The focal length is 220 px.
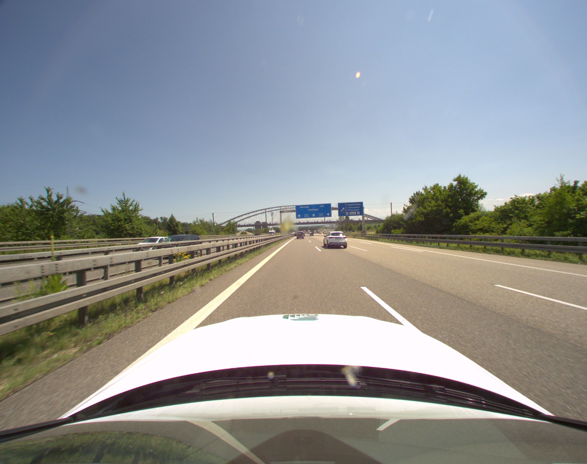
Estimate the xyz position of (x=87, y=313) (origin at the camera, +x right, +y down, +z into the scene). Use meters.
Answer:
(-3.65, 1.42, 3.81)

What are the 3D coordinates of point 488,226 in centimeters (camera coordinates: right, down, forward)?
(1758, -40, 2026)

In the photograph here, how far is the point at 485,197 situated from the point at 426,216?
630 cm

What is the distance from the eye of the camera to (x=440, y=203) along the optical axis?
2545 centimetres

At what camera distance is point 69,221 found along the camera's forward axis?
78.2ft

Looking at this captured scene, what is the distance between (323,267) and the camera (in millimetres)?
9740

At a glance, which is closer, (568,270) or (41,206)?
(568,270)

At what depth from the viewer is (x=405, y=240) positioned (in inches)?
1092

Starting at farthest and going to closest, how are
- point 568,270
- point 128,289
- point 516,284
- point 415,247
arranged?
1. point 415,247
2. point 568,270
3. point 516,284
4. point 128,289

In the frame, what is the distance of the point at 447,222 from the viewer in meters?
25.3

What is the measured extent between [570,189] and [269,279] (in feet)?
76.8

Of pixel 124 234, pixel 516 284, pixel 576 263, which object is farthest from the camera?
pixel 124 234

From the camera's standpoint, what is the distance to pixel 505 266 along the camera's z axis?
9.60 meters

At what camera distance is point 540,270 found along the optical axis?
27.9ft

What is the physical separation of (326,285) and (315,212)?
50946 mm

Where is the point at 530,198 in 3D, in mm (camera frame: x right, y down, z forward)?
(19749, -2706, 18659)

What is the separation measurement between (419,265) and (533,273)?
3.63 meters

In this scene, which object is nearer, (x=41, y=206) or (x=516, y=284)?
(x=516, y=284)

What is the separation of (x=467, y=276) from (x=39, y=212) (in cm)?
3441

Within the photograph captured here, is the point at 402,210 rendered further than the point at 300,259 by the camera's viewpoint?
Yes

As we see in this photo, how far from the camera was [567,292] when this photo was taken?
17.7ft

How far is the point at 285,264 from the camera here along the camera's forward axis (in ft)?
35.7

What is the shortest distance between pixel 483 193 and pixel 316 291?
91.7ft
